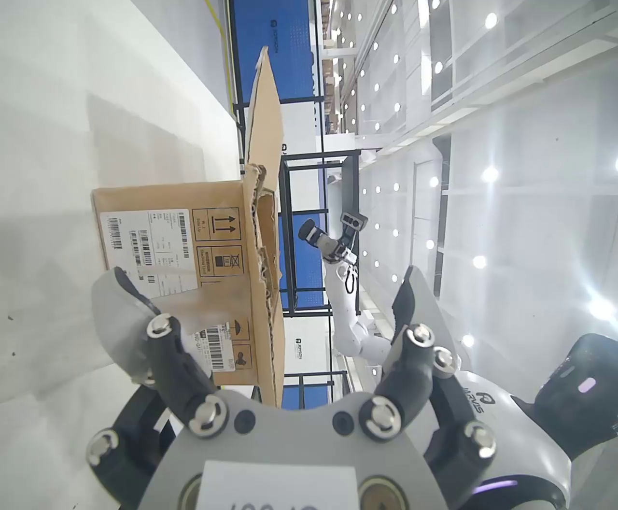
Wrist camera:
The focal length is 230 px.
> Estimate the distance from the camera to the point at column 135, row 331. Use centimetres. Leave out the unit.
8
> Determine the distance from the point at column 296, row 78 to the point at column 490, row 33. Use centimetres. Leave out the unit.
326
> From the camera, how far is the point at column 495, row 137? Use centimetres. Leave out the unit.
390
> What distance is the point at column 272, row 31 from the camera at? Use centimetres. Leave out the unit.
269
